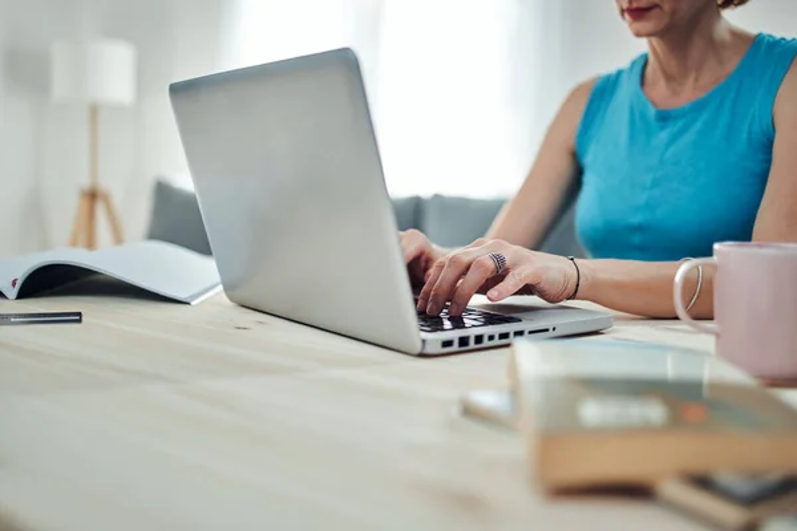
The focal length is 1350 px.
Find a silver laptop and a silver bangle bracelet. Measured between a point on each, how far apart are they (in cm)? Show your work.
Silver laptop: at (322, 209), depth ≈ 135.6 cm
Silver bangle bracelet: at (698, 287), depth ≈ 146.7 cm
Difference across the image ≈ 40.9 cm
Depth difference = 146.7 − 135.6 = 11.1 cm
Distance = √(difference across the image² + depth difference²) = √(40.9² + 11.1²) = 42.4 cm
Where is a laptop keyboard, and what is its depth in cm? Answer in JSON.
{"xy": [462, 320], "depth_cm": 139.9}
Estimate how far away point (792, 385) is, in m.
1.223
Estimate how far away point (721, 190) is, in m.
1.872
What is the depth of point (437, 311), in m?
1.424
